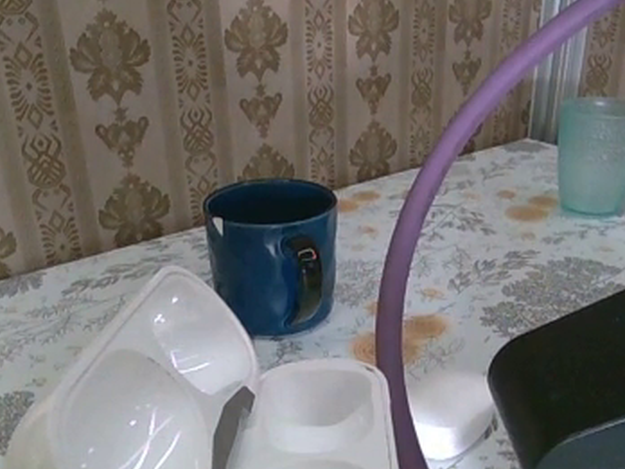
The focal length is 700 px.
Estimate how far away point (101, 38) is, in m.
0.565
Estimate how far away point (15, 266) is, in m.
0.590
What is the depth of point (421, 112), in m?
0.798
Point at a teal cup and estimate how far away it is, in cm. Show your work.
Location: (604, 132)
Edges: (606, 97), (606, 214)
Span in the image = 214 - 97 = 117 px
True span: about 11.2 cm
Distance = focal length * true span / span in the image = 700 * 11.2 / 117 = 67.0 cm
